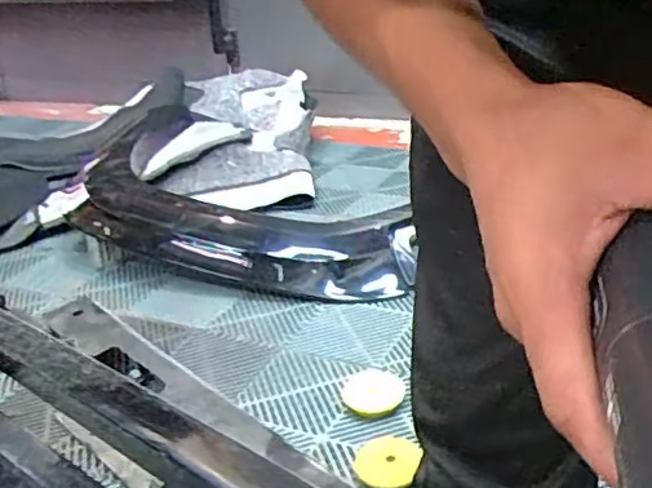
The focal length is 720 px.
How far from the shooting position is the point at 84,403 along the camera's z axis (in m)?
0.45

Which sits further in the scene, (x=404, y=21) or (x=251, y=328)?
(x=251, y=328)

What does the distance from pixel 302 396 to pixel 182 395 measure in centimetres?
19.9

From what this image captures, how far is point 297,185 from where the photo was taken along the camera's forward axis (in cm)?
203.7

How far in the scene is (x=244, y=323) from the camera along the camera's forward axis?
147.2 cm

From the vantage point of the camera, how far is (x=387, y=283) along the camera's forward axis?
1544mm

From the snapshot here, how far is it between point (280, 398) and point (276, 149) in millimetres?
1008

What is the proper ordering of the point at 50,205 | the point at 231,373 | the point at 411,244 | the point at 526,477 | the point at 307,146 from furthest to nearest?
the point at 307,146 → the point at 50,205 → the point at 411,244 → the point at 231,373 → the point at 526,477

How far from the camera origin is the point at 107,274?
1614mm

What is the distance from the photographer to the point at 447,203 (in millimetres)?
517

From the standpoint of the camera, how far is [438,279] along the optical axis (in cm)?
50.8

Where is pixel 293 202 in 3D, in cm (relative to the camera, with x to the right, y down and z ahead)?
(-8.5, -11.2, 193.5)

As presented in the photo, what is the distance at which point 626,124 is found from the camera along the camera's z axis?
225 mm

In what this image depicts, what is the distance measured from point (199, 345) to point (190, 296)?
7.67 inches

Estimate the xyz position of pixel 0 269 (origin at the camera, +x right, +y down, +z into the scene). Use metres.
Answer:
(-0.762, 0.059, 1.751)

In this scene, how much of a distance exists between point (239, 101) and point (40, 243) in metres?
0.79

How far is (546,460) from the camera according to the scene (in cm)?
48.7

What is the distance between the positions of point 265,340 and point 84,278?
572 millimetres

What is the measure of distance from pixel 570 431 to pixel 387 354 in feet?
3.59

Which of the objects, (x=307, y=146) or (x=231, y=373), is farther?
(x=307, y=146)

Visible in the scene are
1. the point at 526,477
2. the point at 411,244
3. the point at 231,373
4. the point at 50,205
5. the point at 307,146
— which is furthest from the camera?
the point at 307,146

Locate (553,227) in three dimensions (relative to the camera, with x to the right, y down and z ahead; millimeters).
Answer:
(74, -5, 230)

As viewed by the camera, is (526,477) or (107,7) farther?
(107,7)
